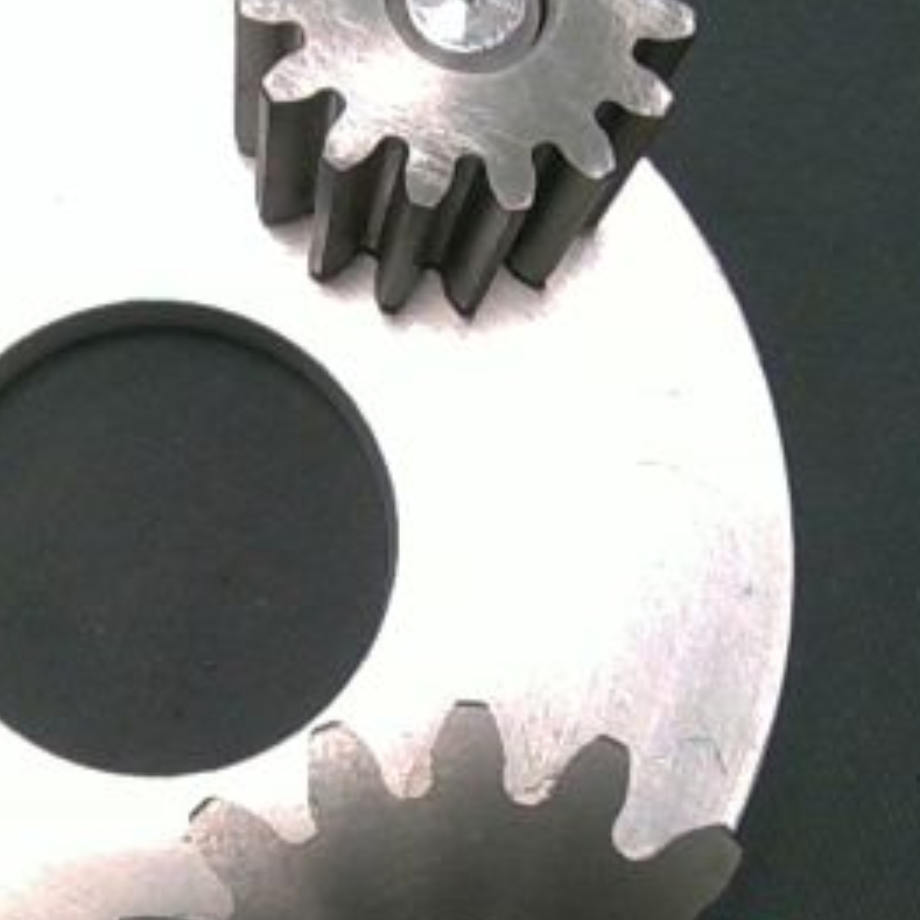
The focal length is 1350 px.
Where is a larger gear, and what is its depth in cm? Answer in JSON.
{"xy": [460, 33], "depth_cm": 12.4}
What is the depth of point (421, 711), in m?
0.145
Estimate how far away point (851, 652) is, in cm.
15.5
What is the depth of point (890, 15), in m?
0.165
